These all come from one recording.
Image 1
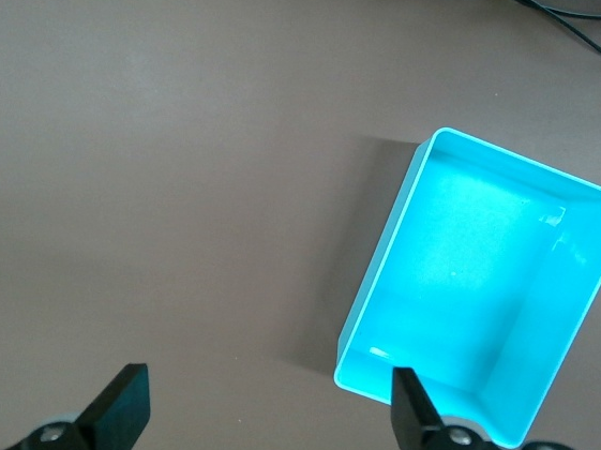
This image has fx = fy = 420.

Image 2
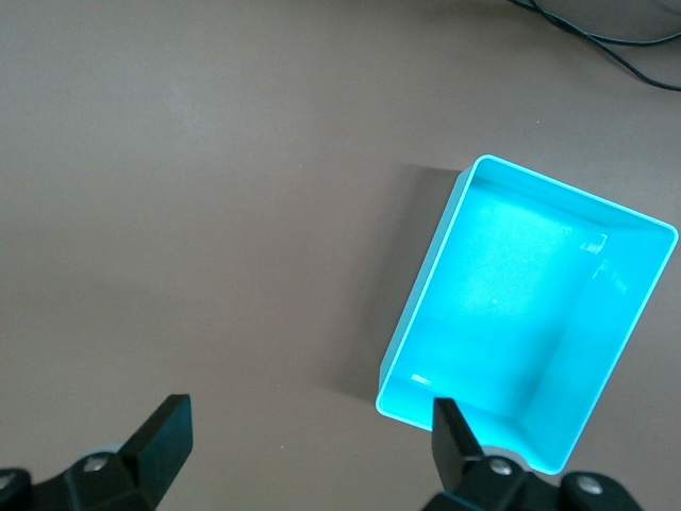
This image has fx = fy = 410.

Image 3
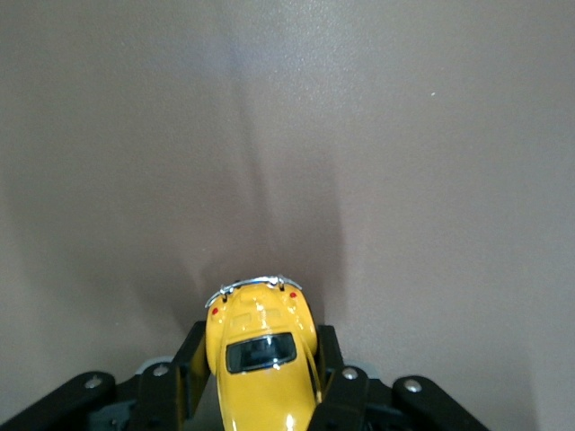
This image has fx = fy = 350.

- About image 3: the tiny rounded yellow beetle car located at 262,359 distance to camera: 12.5 cm
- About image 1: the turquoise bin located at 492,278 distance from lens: 56.9 cm
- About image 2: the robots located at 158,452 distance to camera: 12.2 cm
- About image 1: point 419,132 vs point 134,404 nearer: Point 134,404
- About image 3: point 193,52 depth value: 14.9 cm
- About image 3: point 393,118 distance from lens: 15.6 cm
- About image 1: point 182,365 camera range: 60.0 cm
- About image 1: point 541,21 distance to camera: 52.8 cm
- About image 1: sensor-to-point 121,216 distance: 57.5 cm
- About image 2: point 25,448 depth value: 62.1 cm
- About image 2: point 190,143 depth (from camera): 55.3 cm
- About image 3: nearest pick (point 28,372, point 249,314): Point 249,314
